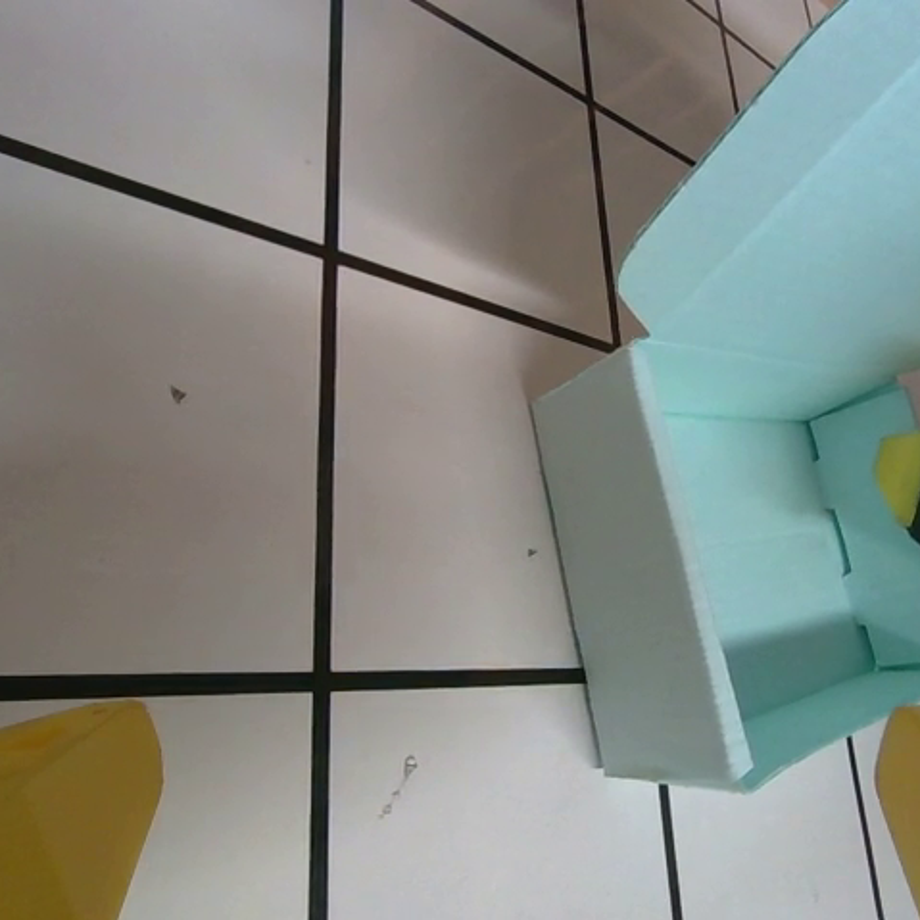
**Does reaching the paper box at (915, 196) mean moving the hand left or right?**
Right

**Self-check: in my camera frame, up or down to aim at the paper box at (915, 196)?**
Up

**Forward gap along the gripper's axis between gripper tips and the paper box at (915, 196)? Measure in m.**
About 0.104 metres

